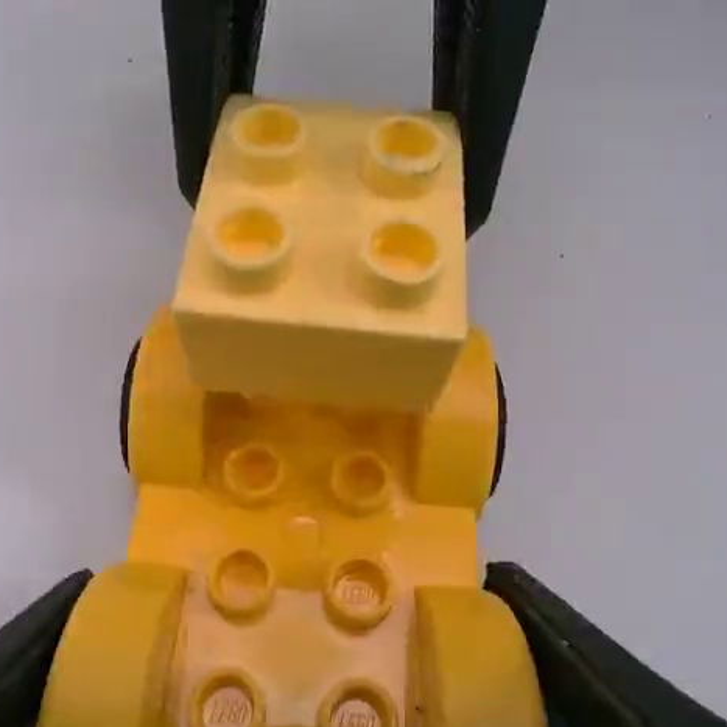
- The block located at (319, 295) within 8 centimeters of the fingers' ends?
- yes
